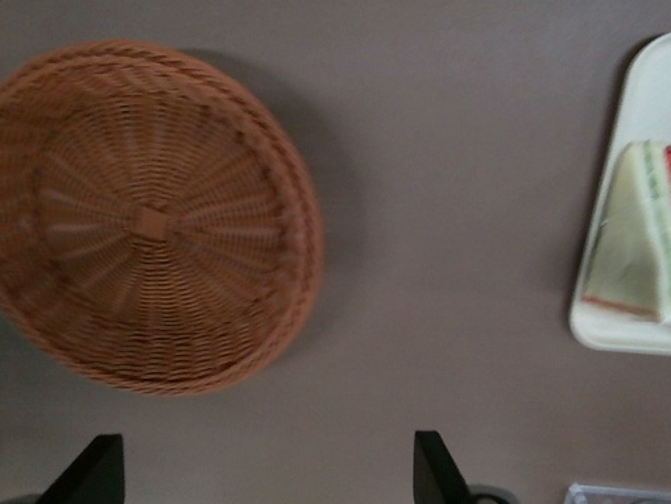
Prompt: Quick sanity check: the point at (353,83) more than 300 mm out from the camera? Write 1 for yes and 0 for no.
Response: 1

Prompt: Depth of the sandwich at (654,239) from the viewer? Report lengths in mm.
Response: About 367 mm

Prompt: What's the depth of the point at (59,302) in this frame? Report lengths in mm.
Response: About 462 mm

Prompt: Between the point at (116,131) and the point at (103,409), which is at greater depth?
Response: The point at (103,409)

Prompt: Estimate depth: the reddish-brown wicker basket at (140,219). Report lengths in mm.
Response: About 451 mm

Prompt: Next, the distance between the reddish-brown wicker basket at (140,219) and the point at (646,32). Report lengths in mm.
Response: About 436 mm

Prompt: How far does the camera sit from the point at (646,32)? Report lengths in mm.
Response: About 376 mm

